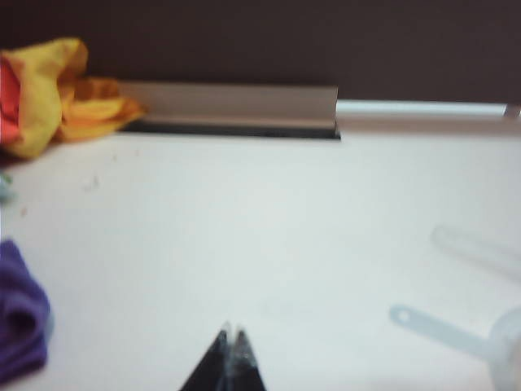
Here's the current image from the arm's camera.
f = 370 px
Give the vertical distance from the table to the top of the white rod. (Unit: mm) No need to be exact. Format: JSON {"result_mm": 17}
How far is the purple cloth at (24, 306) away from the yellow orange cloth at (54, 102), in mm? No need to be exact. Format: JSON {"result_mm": 369}
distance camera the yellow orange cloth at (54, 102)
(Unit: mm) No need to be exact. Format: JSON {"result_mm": 513}
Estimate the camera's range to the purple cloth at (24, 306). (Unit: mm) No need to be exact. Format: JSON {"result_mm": 235}
